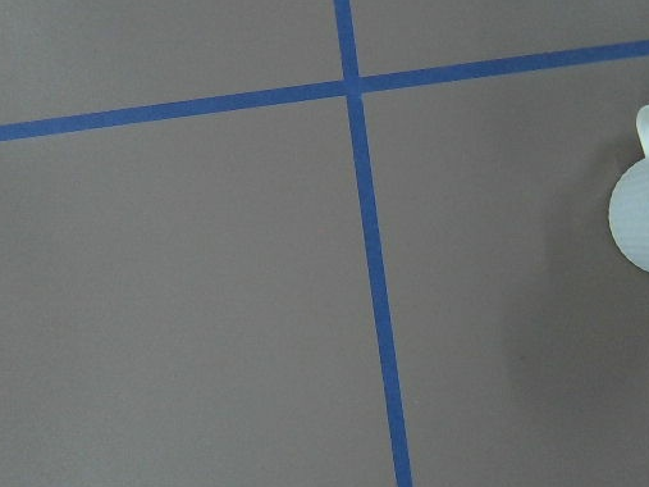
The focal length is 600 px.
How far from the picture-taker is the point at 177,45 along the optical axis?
377 millimetres

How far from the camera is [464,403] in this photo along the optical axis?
14.82 inches

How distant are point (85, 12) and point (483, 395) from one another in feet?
1.149

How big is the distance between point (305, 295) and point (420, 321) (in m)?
0.075

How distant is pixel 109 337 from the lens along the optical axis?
37.7 cm

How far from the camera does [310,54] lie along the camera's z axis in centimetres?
37.7

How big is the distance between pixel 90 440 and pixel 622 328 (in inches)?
13.56

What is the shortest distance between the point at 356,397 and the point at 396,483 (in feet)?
0.196

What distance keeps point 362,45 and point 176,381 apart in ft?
0.798

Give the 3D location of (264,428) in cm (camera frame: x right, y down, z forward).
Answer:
(-3.8, 11.7, 37.6)

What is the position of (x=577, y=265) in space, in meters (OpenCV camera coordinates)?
(0.159, 0.014, 0.376)

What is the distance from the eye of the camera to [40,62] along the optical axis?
14.86 inches

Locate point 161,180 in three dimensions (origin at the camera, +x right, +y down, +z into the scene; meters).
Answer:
(-0.103, -0.040, 0.377)

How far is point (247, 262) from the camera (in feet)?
1.236

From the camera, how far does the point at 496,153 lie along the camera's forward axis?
377 millimetres

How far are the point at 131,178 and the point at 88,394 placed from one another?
14.0 cm

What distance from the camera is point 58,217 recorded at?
377mm

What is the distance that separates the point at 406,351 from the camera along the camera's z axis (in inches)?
14.82
